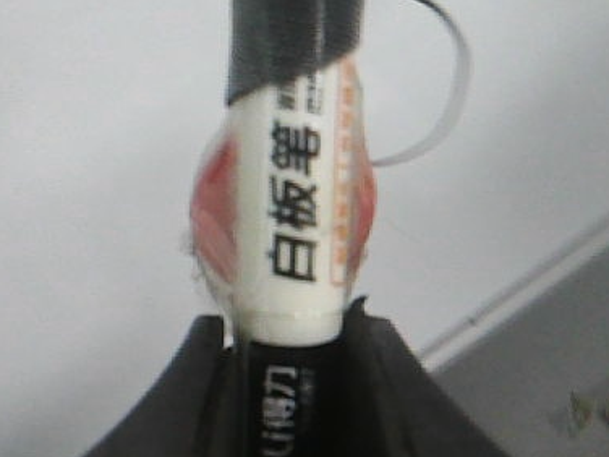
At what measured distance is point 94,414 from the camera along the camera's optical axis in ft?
1.014

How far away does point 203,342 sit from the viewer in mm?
117

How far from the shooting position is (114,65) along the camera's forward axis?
9.82 inches

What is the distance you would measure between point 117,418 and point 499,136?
0.195 meters

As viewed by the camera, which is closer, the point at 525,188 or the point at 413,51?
the point at 413,51

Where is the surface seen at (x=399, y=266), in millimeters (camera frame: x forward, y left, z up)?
(348, -41, -17)

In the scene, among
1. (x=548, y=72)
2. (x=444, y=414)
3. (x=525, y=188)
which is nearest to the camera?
(x=444, y=414)

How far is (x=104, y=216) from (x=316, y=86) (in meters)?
0.179

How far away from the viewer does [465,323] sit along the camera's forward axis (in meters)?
0.390

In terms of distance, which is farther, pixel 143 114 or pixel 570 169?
pixel 570 169

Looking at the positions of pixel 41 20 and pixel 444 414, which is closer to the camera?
pixel 444 414

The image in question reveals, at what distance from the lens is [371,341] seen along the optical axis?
0.377 ft

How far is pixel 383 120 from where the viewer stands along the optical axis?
308 millimetres

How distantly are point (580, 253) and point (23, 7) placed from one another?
0.292 m

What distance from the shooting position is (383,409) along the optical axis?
0.311ft

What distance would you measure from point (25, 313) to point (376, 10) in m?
0.163

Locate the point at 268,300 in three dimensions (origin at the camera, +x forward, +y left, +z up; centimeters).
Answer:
(11.1, 0.5, -1.0)

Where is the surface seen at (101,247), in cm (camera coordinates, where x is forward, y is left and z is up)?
(27.4, 7.0, -0.6)

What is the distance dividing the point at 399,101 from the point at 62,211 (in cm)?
13.3

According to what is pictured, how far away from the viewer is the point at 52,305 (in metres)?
0.276

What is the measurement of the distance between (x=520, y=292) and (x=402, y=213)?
9.9 cm

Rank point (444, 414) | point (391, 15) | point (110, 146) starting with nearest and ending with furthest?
point (444, 414)
point (110, 146)
point (391, 15)

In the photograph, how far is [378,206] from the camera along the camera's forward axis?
32.6 cm
